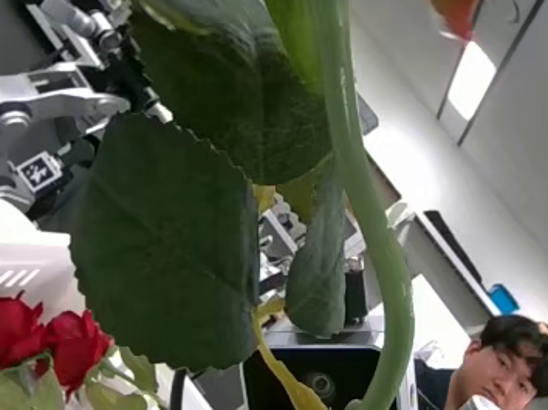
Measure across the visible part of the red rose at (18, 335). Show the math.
Physical size ~ 5.6 cm
Opposite edges: (18, 299), (18, 362)
Apparent size = 362 - 299 = 63 px
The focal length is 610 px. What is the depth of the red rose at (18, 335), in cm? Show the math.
Depth = focal length * physical size / apparent size = 610 * 5.6 / 63 = 54.2 cm
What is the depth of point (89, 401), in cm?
60.7
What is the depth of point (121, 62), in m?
2.03
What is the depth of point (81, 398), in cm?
61.7
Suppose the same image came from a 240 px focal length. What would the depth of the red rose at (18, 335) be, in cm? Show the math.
Depth = focal length * physical size / apparent size = 240 * 5.6 / 63 = 21.3 cm
